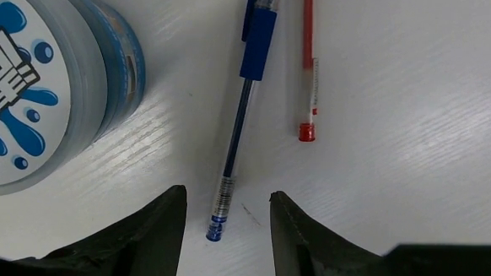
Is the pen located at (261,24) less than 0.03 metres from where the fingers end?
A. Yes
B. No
B
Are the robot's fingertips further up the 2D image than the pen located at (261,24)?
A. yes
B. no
B
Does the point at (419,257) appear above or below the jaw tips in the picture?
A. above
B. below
B
